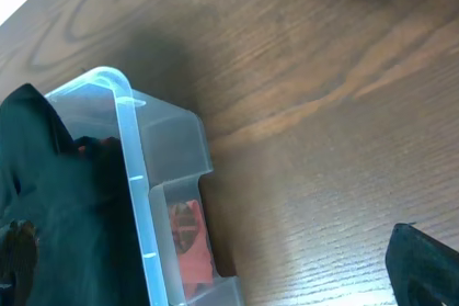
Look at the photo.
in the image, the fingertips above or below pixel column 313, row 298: above
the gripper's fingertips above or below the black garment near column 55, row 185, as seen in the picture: below
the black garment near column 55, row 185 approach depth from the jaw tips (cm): 13.3
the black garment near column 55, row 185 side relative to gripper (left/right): left
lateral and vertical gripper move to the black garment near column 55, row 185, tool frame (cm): left: 10.9, down: 7.3
